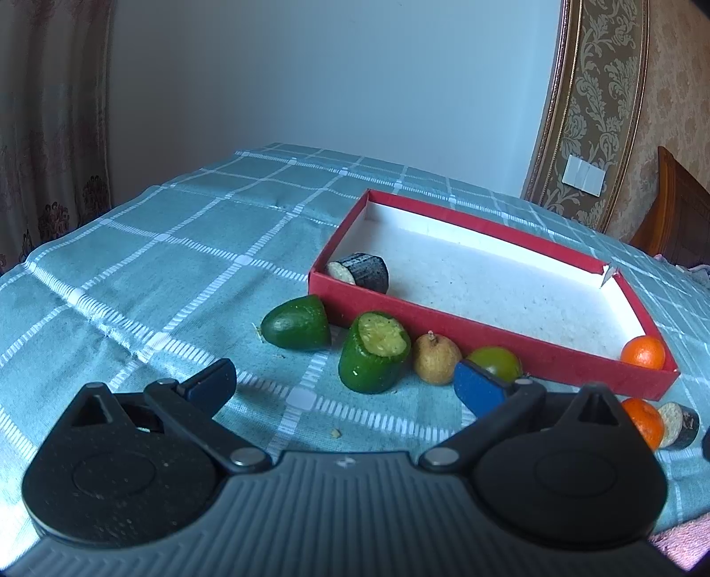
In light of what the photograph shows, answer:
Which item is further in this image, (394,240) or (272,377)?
(394,240)

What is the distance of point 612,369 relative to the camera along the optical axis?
166 millimetres

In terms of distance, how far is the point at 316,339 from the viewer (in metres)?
0.18

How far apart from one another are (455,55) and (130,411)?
92.4 cm

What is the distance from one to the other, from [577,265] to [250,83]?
2.673 feet

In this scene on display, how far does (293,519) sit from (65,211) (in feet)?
3.24

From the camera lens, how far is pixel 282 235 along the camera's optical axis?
30.2 cm

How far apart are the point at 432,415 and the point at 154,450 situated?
0.466 ft

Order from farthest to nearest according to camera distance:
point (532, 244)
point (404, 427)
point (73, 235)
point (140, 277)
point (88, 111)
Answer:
point (88, 111) → point (532, 244) → point (73, 235) → point (140, 277) → point (404, 427)

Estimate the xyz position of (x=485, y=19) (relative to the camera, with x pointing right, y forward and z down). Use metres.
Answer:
(0.365, 0.600, -0.680)

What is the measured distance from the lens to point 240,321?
0.655 feet

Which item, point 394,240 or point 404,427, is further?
point 394,240

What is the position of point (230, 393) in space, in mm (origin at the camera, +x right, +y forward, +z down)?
(-48, 128, 47)

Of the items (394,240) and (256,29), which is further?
(256,29)

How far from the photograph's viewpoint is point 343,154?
660 millimetres

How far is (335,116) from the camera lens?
77.5 cm

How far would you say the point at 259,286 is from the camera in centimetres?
23.2

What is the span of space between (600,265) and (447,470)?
0.39m

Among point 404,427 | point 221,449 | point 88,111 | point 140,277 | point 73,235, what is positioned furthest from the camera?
point 88,111

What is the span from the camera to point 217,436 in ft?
0.22

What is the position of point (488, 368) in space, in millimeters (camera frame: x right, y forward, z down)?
(75, 158, 46)

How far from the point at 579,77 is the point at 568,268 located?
2.400ft

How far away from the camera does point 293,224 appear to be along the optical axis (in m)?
0.32
